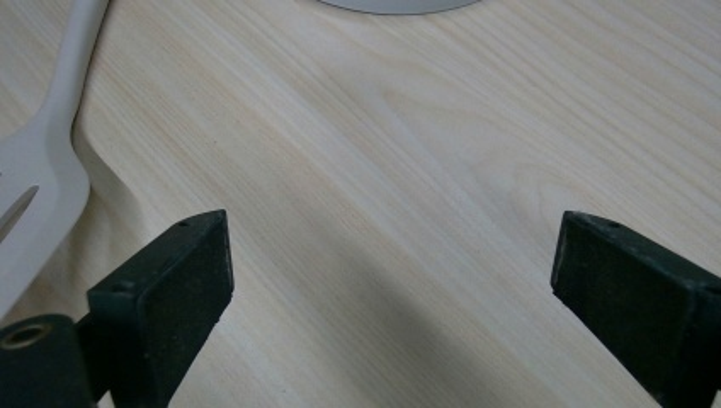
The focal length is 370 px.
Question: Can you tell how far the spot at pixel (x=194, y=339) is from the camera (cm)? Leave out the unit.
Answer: 7.6

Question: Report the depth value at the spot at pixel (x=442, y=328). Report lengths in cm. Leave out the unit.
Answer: 15.6

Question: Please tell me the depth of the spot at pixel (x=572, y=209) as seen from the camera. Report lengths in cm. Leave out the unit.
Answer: 17.1

